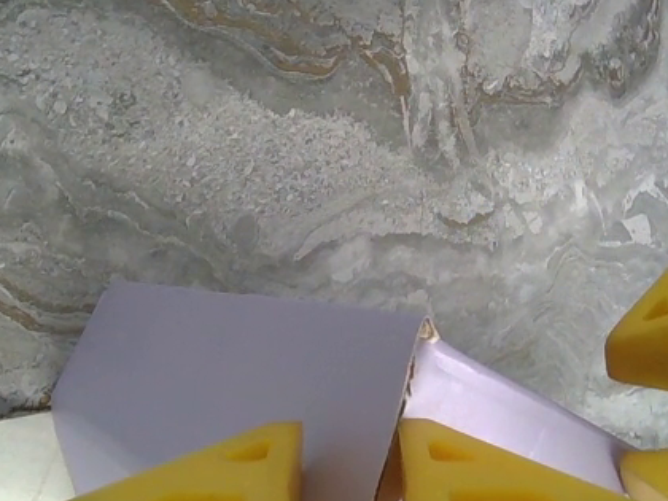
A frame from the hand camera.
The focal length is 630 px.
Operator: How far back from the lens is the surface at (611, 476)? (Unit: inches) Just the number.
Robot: 4.8
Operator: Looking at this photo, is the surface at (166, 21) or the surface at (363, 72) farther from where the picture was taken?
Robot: surface at (363, 72)
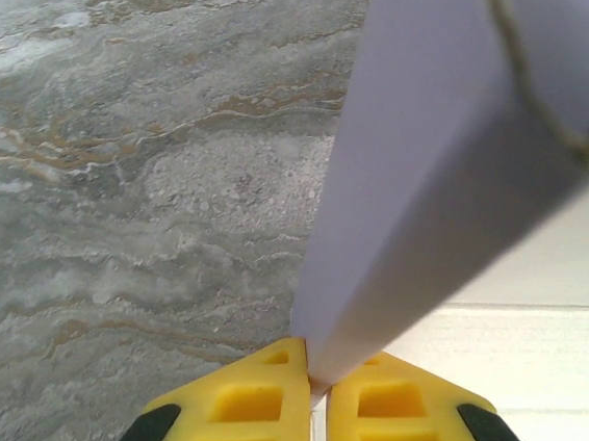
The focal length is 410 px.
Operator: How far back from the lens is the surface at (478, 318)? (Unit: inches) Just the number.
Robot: 6.2
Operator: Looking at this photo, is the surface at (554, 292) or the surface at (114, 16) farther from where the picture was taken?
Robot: surface at (114, 16)
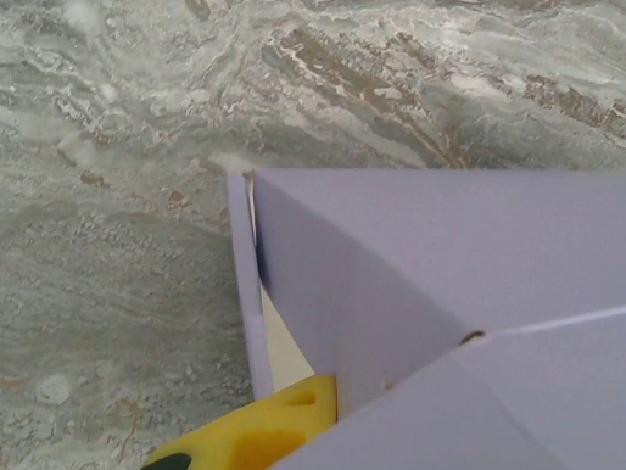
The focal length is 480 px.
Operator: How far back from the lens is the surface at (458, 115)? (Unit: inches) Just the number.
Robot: 10.7
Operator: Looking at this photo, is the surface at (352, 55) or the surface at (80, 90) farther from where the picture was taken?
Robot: surface at (352, 55)
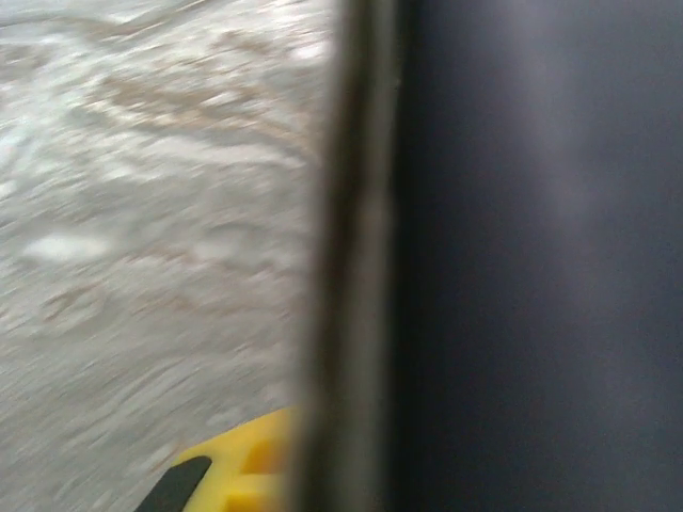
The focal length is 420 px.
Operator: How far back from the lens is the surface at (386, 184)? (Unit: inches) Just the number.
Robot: 7.2
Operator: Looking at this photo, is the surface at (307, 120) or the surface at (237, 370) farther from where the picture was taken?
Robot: surface at (307, 120)
